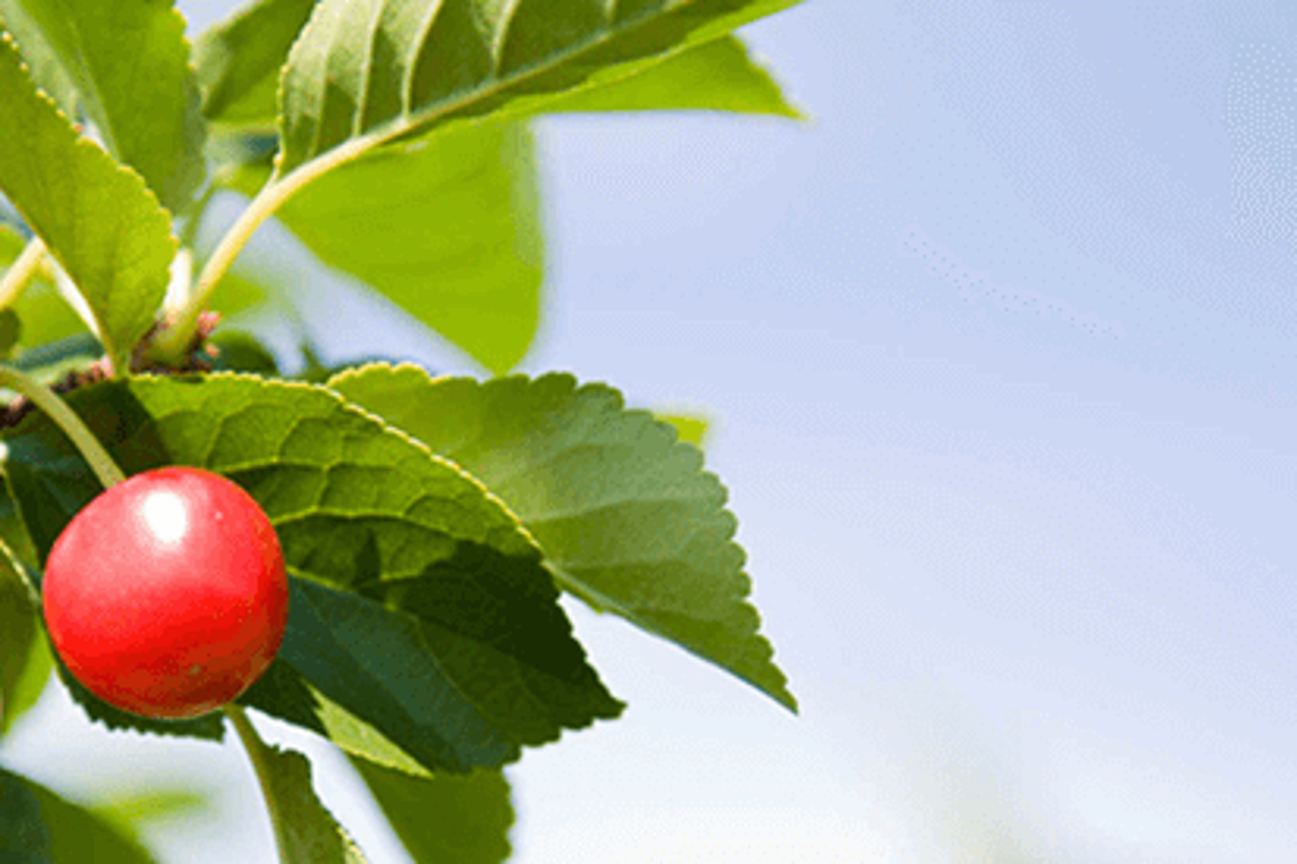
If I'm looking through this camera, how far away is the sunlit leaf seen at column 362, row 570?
22.1 centimeters

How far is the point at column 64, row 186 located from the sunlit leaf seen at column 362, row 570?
3.7 centimeters

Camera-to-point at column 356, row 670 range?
22.3 centimeters

